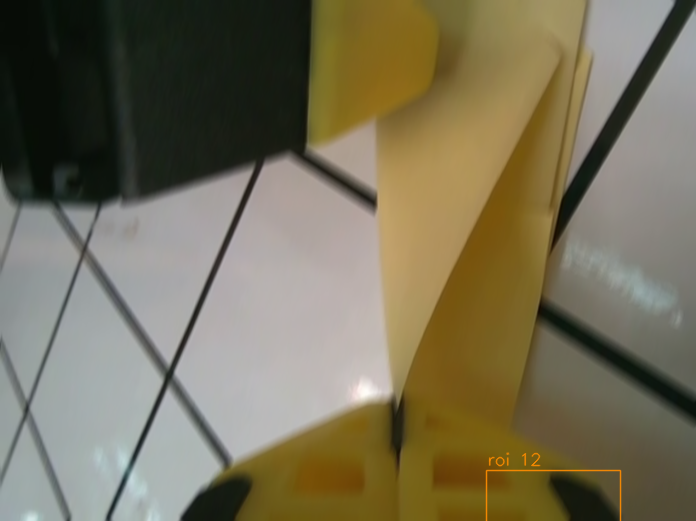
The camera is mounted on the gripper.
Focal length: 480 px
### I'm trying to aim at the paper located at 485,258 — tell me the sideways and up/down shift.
right 20 millimeters, up 21 millimeters

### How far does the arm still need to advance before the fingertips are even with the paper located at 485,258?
approximately 30 millimeters

